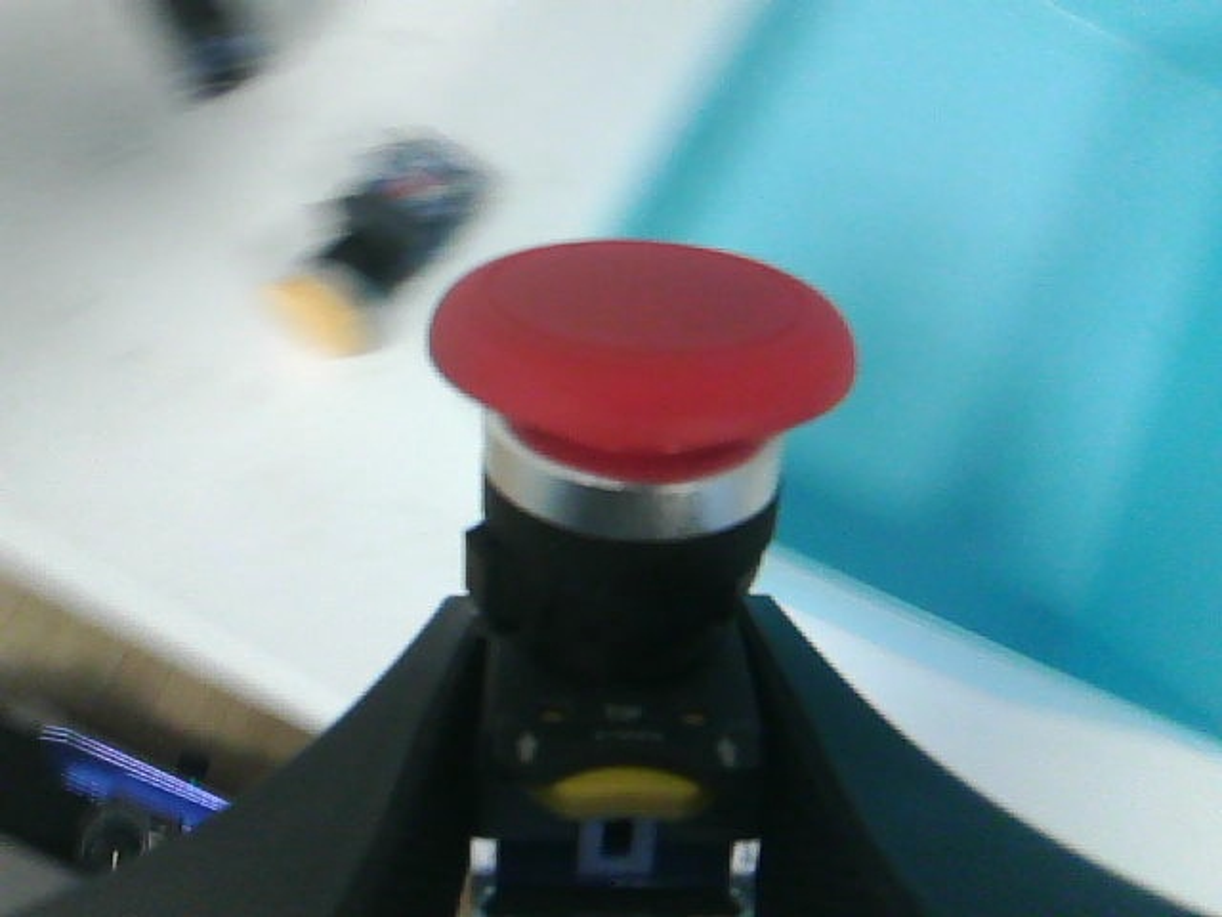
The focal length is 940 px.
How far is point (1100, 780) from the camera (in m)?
0.357
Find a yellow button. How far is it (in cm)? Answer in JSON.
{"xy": [604, 791], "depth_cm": 8.7}
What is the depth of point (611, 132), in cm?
38.8
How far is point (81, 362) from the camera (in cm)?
33.8
